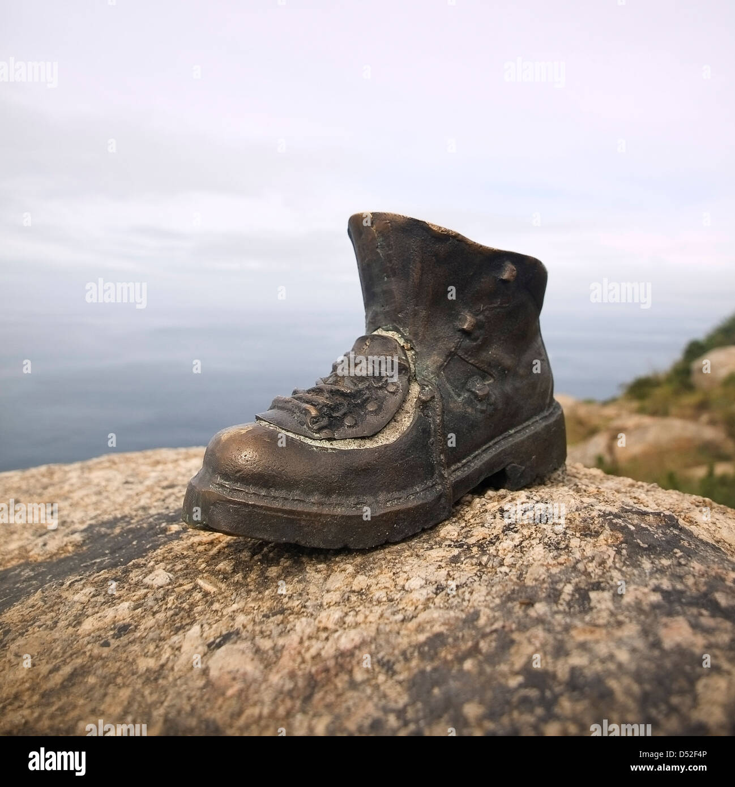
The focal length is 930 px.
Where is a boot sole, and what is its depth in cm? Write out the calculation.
Pixel: (393, 514)
Edges: (185, 521), (565, 455)
Span in pixels = sqrt((565 - 185)^2 + (521 - 455)^2) = 386 px
True span: about 27.5 cm
Depth = focal length * true span / span in pixels = 930 * 27.5 / 386 = 66.3 cm
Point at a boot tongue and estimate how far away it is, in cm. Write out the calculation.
Pixel: (347, 393)
Edges: (280, 428), (407, 360)
Span in pixels = sqrt((407 - 280)^2 + (428 - 360)^2) = 144 px
True span: about 10.6 cm
Depth = focal length * true span / span in pixels = 930 * 10.6 / 144 = 68.5 cm
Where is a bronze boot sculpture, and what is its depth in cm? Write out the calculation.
Pixel: (400, 402)
Edges: (233, 534), (545, 270)
Span in pixels = sqrt((545 - 233)^2 + (534 - 270)^2) = 409 px
True span: about 30.9 cm
Depth = focal length * true span / span in pixels = 930 * 30.9 / 409 = 70.3 cm
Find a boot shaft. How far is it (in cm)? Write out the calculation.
Pixel: (447, 291)
Edges: (349, 236), (538, 334)
Span in pixels = sqrt((538 - 349)^2 + (334 - 236)^2) = 213 px
True span: about 16.5 cm
Depth = focal length * true span / span in pixels = 930 * 16.5 / 213 = 72.0 cm
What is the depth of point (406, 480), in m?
0.674
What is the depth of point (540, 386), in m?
0.786
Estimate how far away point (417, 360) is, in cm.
71.9
